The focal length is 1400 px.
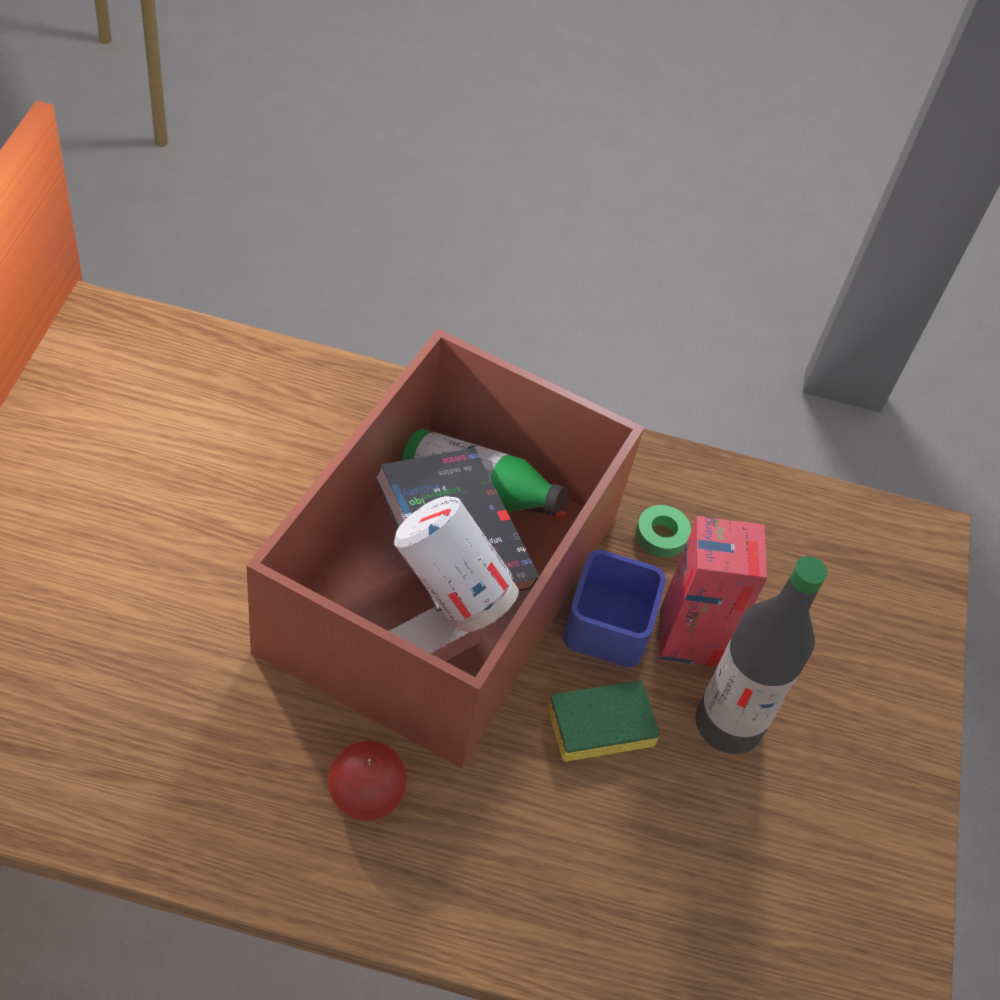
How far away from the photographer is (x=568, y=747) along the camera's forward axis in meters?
1.45

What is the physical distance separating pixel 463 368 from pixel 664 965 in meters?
0.68

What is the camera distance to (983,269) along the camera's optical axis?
3137 millimetres

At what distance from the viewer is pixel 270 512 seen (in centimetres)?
161.5

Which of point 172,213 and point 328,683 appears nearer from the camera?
point 328,683

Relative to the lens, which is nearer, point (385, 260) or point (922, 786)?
point (922, 786)

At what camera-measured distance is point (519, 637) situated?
1.40 m

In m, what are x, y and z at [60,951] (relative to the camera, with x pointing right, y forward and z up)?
(-0.634, 2.024, -0.652)

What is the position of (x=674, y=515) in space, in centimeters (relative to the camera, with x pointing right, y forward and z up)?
(20.6, 165.7, -1.8)

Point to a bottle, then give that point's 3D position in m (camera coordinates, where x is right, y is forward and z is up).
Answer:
[761,663], at (0.253, 1.355, -0.158)

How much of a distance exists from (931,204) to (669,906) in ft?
4.89

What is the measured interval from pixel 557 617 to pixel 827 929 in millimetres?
434

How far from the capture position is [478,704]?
1.35 m

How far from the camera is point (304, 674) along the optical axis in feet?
4.84

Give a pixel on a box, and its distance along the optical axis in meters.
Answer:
[712, 589], 1.440 meters

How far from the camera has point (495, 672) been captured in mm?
1360

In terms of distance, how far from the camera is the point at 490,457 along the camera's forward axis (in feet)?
5.19

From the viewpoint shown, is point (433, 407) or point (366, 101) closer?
point (433, 407)

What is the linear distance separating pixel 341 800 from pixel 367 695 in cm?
11.9
